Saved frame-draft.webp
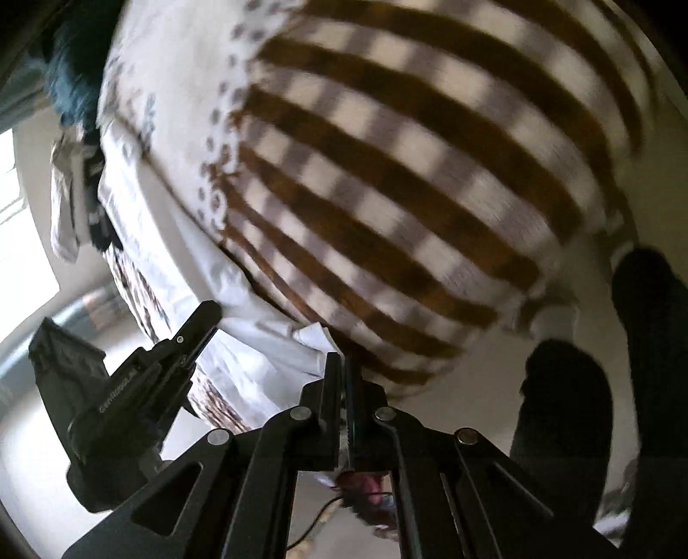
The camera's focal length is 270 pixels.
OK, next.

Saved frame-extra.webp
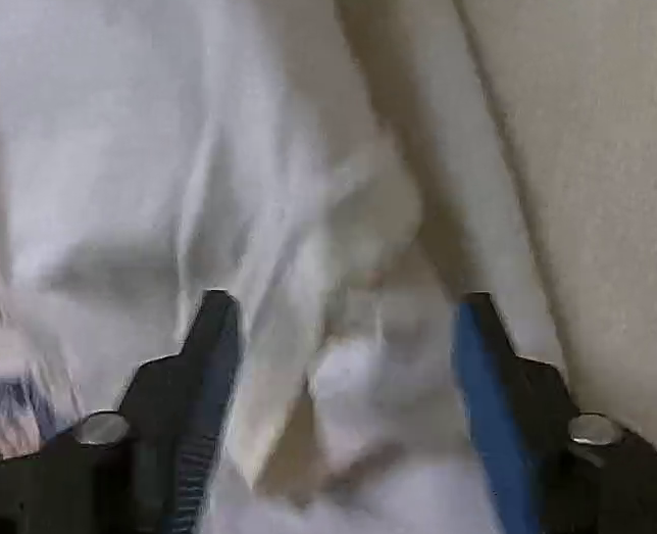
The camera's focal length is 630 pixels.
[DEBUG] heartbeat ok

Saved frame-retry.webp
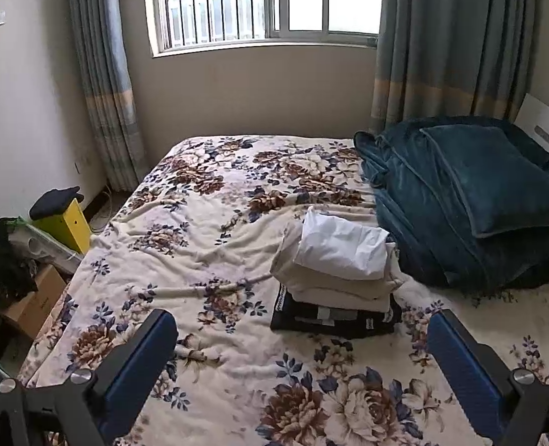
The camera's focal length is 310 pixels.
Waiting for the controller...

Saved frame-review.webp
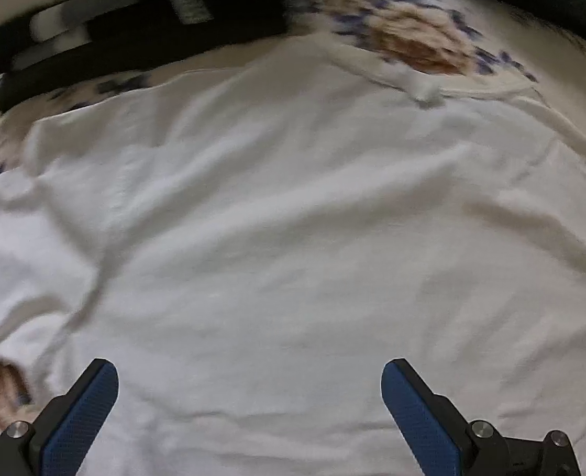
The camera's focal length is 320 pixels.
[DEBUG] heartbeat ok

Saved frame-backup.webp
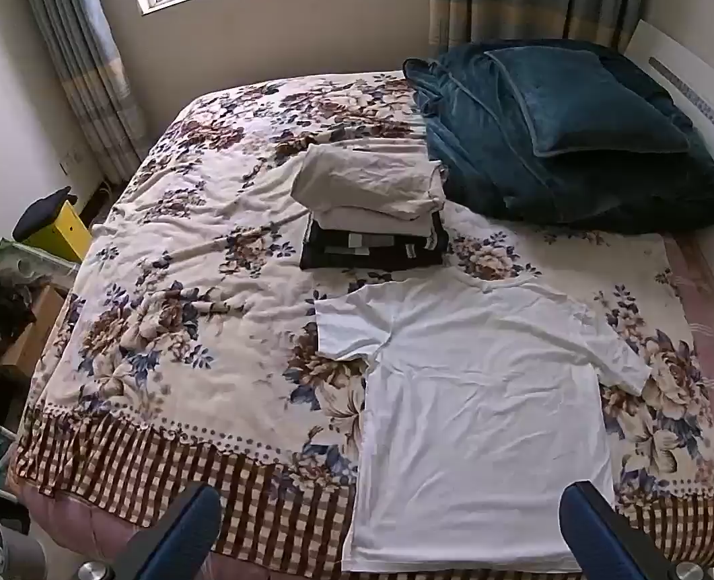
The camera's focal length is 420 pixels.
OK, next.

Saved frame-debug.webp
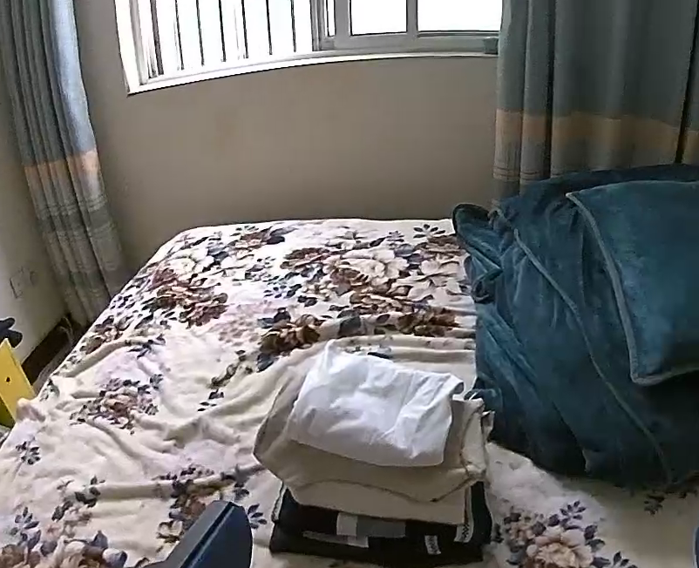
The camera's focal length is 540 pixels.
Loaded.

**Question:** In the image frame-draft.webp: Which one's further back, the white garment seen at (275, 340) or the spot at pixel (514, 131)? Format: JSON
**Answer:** {"result": "white garment seen at (275, 340)"}

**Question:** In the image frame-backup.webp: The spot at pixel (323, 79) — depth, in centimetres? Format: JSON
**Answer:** {"result_cm": 140.6}

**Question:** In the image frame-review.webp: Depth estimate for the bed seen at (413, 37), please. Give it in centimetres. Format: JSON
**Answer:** {"result_cm": 21.5}

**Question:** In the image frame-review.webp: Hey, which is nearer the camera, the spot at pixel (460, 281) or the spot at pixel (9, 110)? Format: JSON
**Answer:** {"result": "spot at pixel (460, 281)"}

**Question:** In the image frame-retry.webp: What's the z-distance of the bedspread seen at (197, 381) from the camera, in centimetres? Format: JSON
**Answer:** {"result_cm": 58.0}

